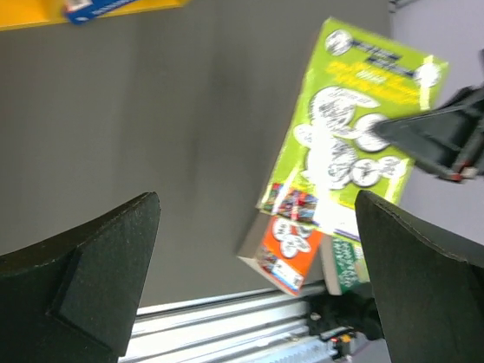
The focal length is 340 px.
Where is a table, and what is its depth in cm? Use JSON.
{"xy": [146, 103], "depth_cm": 46.1}
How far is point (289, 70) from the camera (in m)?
0.634
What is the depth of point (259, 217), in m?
0.552
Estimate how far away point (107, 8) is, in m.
0.389
